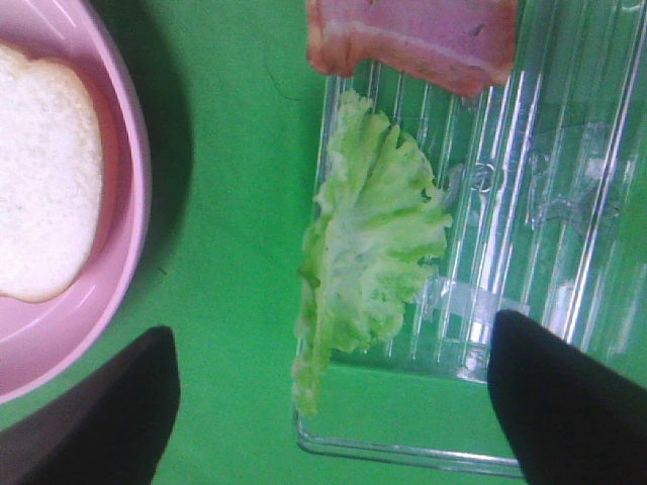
How far ahead of your fingertips is the bread, counting only the way the gripper faces? 85 millimetres
how far ahead along the gripper direction is the bacon 98 millimetres
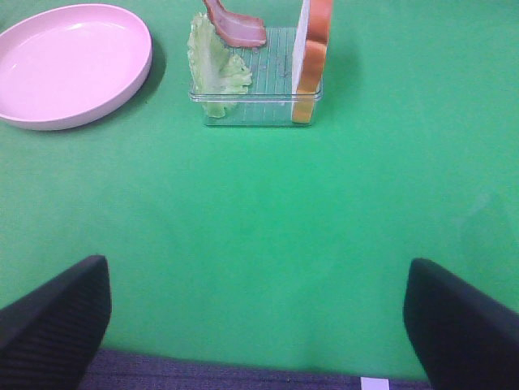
How far ahead of your fingertips is the bacon strip at (240, 30), counting only the way the gripper faces? 416 millimetres
